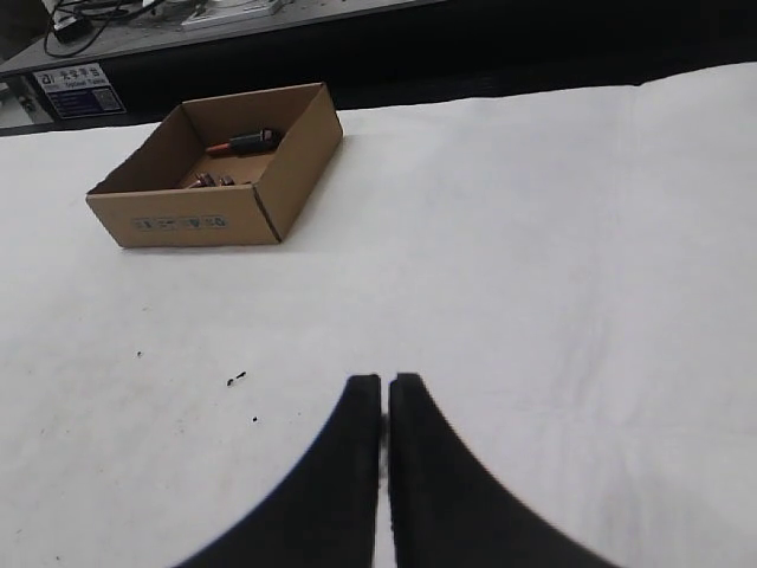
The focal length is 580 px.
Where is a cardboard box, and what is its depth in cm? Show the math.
Position in the image: (137, 201)
Endpoints: (90, 190), (329, 158)
Size in pixels = sqrt((329 - 90)^2 + (190 - 158)^2) = 241 px
Actual size: about 18.5 cm
Depth = focal length * actual size / size in pixels = 580 * 18.5 / 241 = 44.5 cm
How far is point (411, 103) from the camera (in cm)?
56.0
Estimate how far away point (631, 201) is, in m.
0.359
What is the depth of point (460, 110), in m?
0.497
